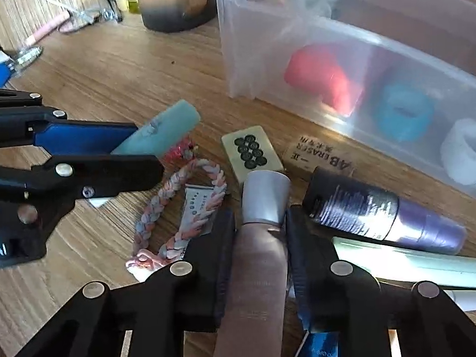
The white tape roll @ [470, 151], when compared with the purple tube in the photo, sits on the right.
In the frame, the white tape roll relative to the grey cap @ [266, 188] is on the right.
